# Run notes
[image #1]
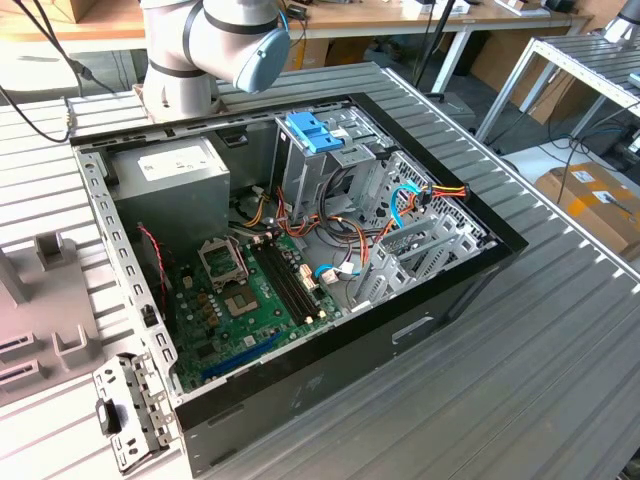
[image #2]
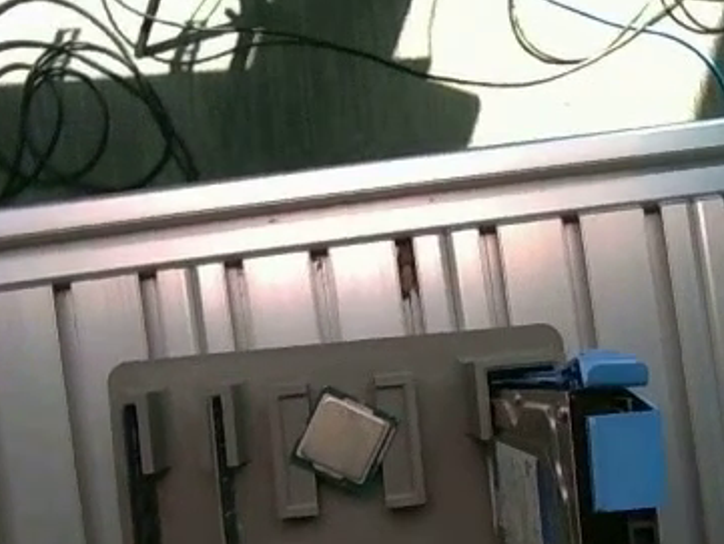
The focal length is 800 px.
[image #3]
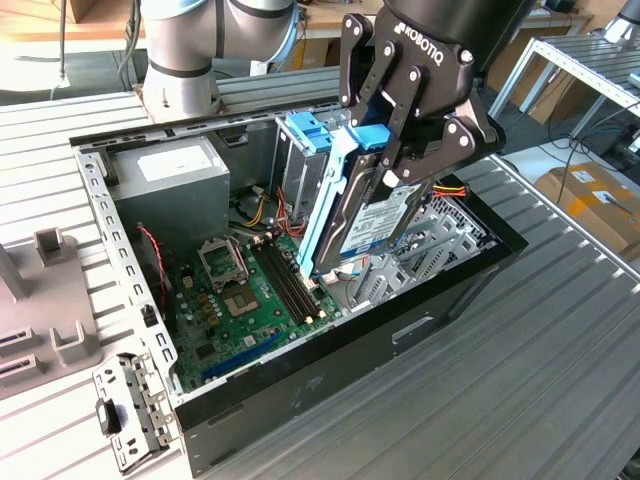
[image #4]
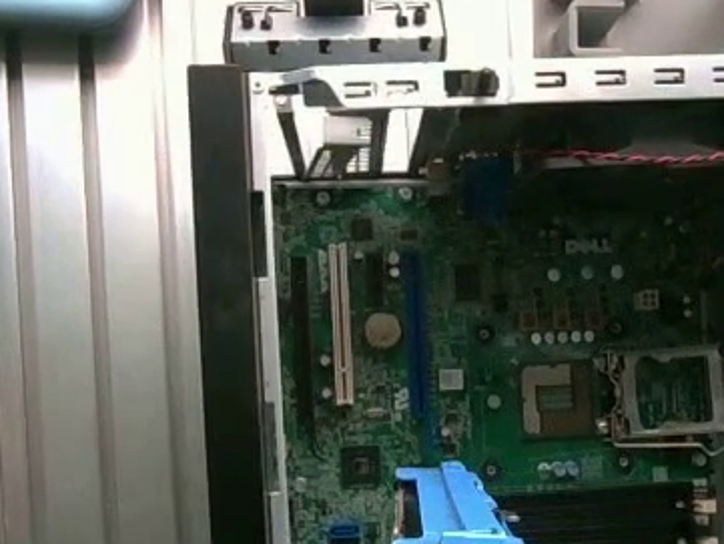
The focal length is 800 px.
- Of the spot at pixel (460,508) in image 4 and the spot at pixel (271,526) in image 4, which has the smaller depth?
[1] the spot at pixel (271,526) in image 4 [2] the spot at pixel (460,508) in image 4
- [2] the spot at pixel (460,508) in image 4
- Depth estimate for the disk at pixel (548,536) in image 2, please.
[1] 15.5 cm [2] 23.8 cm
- [2] 23.8 cm
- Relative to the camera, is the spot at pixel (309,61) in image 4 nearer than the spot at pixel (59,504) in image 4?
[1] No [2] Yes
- [2] Yes
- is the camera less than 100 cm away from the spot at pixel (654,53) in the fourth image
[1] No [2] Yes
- [2] Yes
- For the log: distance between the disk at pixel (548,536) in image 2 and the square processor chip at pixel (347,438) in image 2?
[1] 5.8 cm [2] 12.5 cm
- [2] 12.5 cm
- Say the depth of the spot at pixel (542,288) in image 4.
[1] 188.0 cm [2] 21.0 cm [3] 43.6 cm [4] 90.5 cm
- [3] 43.6 cm
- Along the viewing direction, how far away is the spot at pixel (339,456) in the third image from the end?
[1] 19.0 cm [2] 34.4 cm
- [2] 34.4 cm
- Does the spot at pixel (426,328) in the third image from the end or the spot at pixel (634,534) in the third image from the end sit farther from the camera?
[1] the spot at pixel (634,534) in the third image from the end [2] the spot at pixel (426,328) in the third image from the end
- [2] the spot at pixel (426,328) in the third image from the end
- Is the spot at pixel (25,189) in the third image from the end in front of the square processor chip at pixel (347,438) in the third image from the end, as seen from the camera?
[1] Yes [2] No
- [2] No
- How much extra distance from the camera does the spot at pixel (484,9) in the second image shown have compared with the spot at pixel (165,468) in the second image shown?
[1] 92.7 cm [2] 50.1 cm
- [1] 92.7 cm
